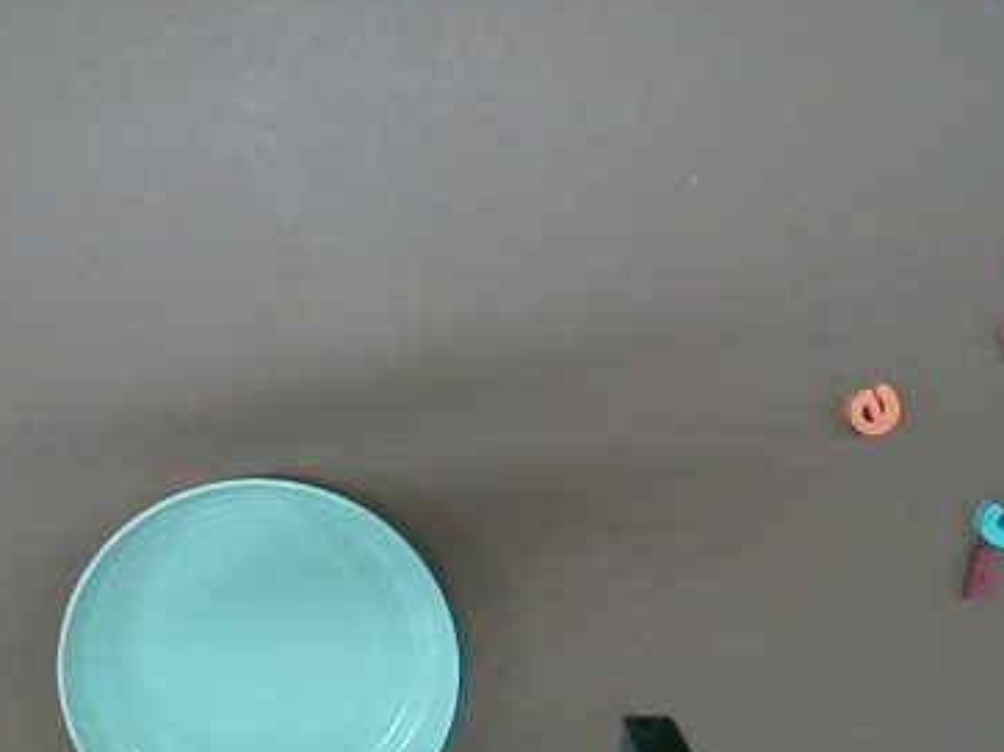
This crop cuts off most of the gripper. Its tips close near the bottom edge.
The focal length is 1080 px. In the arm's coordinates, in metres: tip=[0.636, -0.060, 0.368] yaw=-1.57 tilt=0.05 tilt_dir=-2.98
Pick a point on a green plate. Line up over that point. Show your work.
Green plate: at (261, 667)
Going straight down, the gripper lands at: (347, 355)
Offset right in the picture ≈ -0.048 m
Offset up in the picture ≈ -0.160 m
Picture right, in the arm's axes = (cos(yaw), sin(yaw)) = (cos(-1.57), sin(-1.57)) = (0.001, -1.000)
Picture up, in the arm's axes = (-sin(yaw), cos(yaw)) = (1.000, 0.001)
Move = offset right · picture right + offset up · picture up = -0.048 · (0.001, -1.000) + (-0.160) · (1.000, 0.001) = (-0.160, 0.048) m
Goal = tip + move = (0.636, -0.060) + (-0.160, 0.048) = (0.476, -0.012) m
Length of the move = √((-0.160)² + 0.048²) = 0.167 m
Lined up before moving (within 0.02 m)? 0.167 ≥ 0.02, so no
